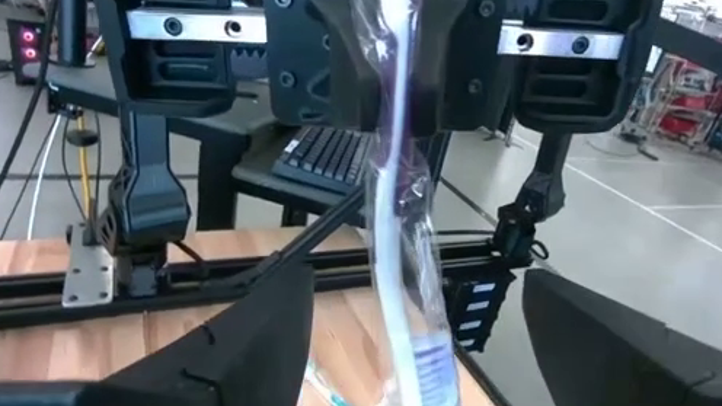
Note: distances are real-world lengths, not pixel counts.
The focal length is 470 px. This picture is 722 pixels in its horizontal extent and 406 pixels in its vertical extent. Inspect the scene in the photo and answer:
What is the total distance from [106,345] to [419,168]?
0.537 m

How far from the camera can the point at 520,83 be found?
0.179 m

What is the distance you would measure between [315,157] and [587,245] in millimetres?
2598

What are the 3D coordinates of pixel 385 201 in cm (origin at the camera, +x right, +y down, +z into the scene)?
(0.5, 0.0, 10.1)

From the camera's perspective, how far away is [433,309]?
0.112 meters

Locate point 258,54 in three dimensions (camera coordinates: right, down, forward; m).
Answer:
(-0.036, -0.053, 0.169)

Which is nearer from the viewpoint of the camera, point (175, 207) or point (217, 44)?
point (217, 44)

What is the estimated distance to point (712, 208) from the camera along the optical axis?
402.4 centimetres

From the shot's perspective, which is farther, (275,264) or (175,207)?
(275,264)

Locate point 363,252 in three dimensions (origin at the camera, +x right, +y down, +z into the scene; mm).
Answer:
(4, 79, 751)

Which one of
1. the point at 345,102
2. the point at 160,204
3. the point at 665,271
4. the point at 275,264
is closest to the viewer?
the point at 345,102

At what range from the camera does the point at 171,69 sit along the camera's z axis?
6.84 inches

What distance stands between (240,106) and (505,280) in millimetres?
598

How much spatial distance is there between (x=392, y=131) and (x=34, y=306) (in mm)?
588

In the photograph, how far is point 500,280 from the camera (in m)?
0.819

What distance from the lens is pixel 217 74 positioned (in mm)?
175

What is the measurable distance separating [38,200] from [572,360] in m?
2.751

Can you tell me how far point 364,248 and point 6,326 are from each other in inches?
18.25

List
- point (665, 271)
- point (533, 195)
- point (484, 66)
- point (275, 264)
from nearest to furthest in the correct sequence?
1. point (484, 66)
2. point (275, 264)
3. point (533, 195)
4. point (665, 271)

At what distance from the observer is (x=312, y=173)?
82.8 centimetres

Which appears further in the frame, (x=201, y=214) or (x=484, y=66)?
(x=201, y=214)

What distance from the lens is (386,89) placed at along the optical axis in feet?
0.312

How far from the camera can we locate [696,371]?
0.059 meters
